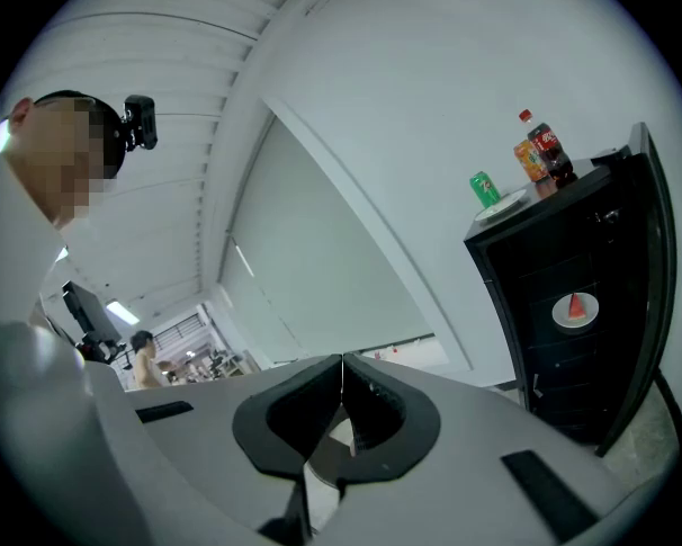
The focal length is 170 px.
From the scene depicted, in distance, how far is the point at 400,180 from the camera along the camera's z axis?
2.162ft

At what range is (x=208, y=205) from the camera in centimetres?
164.2

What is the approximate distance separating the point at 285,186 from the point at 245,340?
3104 millimetres

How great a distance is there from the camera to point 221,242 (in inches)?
84.89

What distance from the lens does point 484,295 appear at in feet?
2.008

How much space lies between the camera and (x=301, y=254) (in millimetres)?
1383

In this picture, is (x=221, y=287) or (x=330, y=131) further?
(x=221, y=287)

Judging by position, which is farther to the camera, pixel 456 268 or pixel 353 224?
pixel 353 224

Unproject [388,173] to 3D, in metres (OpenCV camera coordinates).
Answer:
(0.210, -0.436, 0.673)

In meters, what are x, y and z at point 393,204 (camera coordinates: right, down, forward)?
(0.233, -0.307, 0.713)

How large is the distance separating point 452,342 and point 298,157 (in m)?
1.533

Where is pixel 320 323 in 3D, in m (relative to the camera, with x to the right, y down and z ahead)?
(-0.198, 0.482, 1.574)

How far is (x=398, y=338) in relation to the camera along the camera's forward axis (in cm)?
115.4

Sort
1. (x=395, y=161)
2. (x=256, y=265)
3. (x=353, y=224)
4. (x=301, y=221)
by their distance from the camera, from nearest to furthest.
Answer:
1. (x=395, y=161)
2. (x=353, y=224)
3. (x=301, y=221)
4. (x=256, y=265)

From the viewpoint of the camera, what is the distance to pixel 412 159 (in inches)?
23.53

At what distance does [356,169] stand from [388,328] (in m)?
1.026

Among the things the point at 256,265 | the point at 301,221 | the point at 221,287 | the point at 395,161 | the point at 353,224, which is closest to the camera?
the point at 395,161

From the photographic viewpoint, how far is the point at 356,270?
44.75 inches

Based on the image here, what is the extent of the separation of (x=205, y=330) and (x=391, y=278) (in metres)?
5.351

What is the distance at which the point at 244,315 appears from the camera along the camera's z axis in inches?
105.60

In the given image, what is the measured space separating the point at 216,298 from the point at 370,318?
3468mm

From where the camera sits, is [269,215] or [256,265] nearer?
[269,215]

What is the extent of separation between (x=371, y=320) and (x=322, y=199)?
92.3 centimetres
